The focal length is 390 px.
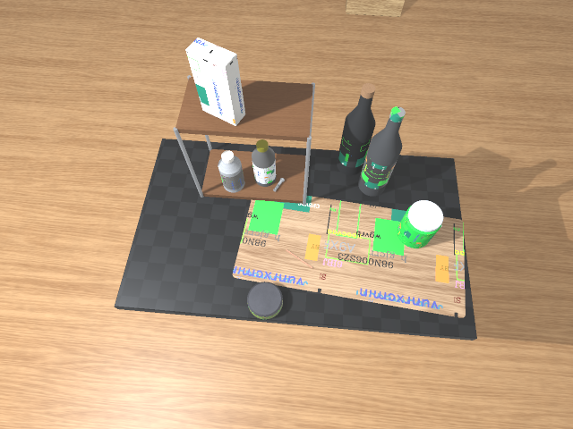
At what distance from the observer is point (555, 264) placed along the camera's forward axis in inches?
76.33

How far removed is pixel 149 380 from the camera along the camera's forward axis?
1706 mm

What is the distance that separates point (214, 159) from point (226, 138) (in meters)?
1.21

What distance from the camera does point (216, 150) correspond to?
3.764 ft

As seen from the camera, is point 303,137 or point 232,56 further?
point 303,137

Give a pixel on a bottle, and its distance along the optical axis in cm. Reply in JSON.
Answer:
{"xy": [357, 134], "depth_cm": 96.0}

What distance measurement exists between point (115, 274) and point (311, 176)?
4.199 feet

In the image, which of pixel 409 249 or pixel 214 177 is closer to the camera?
pixel 409 249

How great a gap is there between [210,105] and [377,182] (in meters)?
0.47

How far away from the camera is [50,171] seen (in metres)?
2.20

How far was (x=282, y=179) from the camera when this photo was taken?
3.568 ft

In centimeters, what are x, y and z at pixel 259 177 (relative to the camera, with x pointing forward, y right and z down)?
(105.3, -7.3, -10.0)

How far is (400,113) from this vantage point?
2.755 ft

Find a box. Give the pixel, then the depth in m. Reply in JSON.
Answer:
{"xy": [217, 80], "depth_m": 0.738}

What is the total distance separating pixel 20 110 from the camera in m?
2.40

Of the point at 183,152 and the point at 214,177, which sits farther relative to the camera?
the point at 214,177

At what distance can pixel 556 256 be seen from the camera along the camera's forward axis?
1.96m

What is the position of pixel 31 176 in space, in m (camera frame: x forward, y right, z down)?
(2.183, -1.420, -0.212)

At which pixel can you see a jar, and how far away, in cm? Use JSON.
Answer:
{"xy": [420, 223], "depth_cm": 92.6}

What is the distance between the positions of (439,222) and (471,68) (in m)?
2.06
